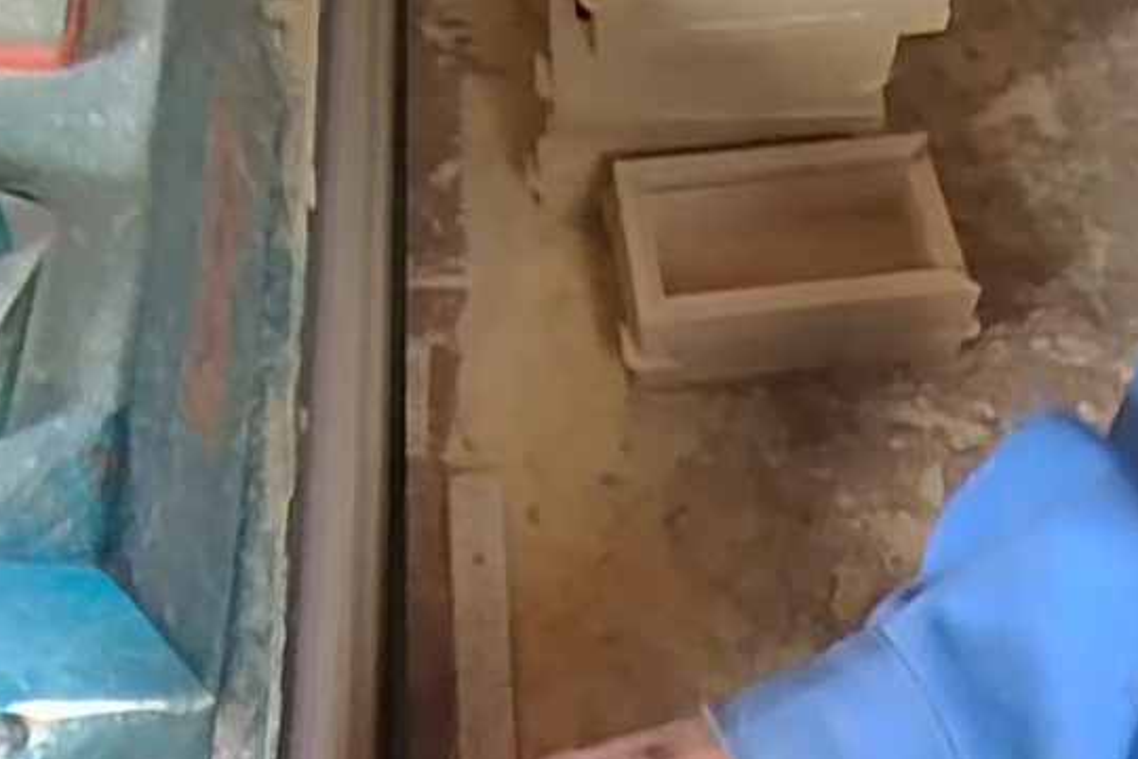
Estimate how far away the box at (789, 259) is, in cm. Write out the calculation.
Edges: (615, 275), (959, 242)
Physical size ~ 13.7 cm
Apparent size = sqrt((959 - 615)**2 + (275 - 242)**2) = 346 px
Focal length ~ 1390 px
Depth = focal length * physical size / apparent size = 1390 * 13.7 / 346 = 55.0 cm
